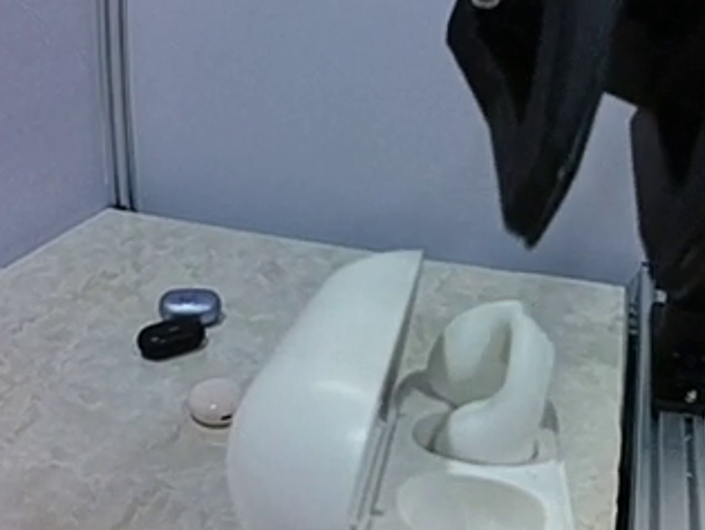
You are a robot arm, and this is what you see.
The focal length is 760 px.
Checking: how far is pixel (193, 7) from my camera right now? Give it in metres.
0.96m
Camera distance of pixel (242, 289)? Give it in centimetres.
83cm
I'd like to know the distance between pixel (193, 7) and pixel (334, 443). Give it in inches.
39in
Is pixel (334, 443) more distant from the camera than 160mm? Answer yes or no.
no
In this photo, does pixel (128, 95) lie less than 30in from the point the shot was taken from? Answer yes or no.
no
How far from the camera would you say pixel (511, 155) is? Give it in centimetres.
11cm
